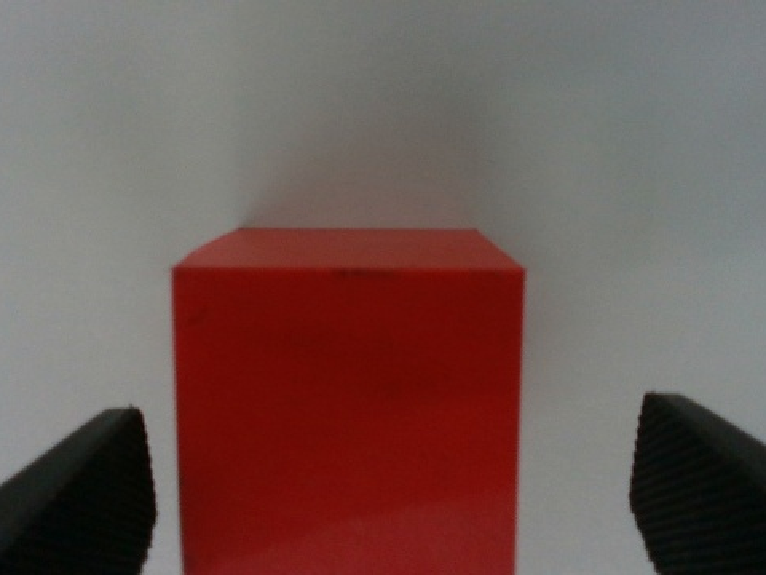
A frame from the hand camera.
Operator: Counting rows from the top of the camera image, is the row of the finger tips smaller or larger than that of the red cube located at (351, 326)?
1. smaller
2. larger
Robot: 2
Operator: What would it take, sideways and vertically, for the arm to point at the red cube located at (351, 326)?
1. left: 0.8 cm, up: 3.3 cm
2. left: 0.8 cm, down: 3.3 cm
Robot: 1
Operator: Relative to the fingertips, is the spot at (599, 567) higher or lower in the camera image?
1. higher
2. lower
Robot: 2
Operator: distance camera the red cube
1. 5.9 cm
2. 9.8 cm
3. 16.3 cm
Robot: 2
